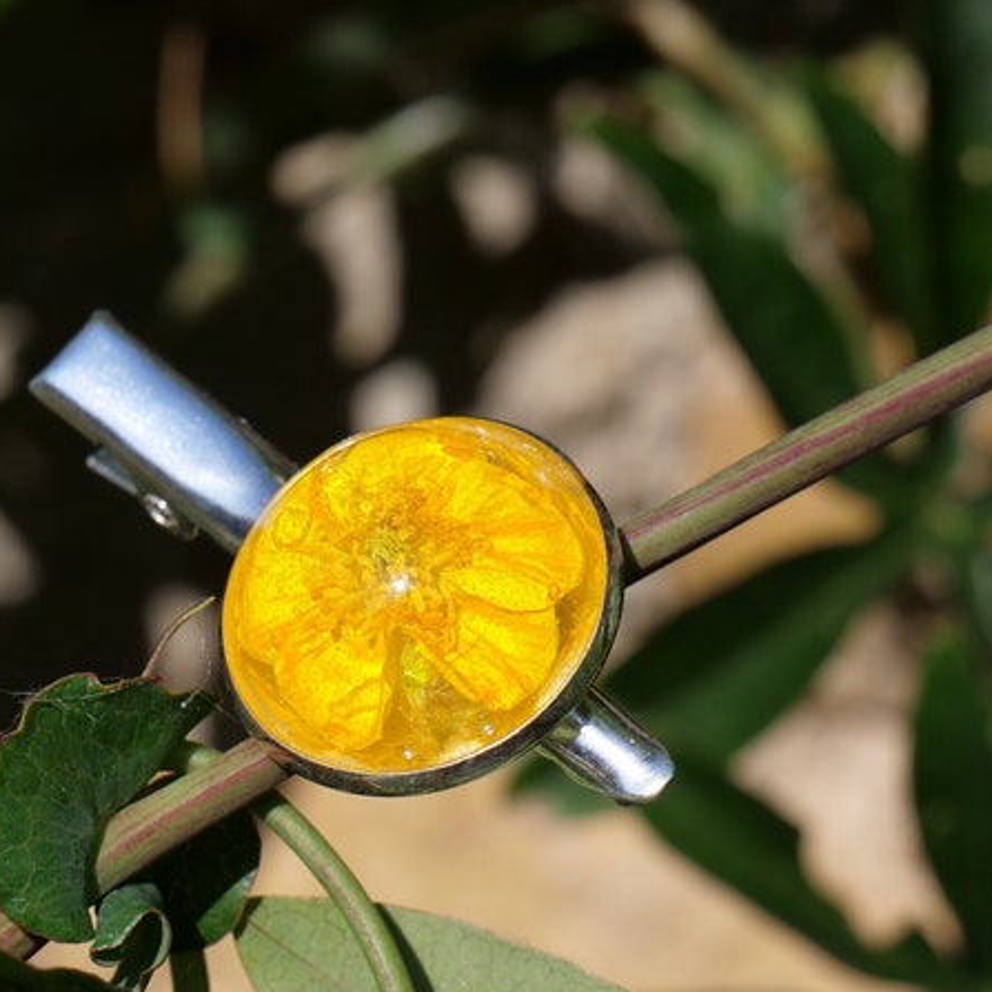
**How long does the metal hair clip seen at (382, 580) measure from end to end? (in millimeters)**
45 mm

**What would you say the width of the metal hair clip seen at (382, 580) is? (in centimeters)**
2.3 cm

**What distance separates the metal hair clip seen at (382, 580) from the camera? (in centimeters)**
17.2 cm

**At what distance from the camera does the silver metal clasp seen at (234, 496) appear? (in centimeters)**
18.4 cm

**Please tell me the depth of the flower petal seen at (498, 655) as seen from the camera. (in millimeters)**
173 mm

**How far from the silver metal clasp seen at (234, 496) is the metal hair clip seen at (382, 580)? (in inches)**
0.6 in

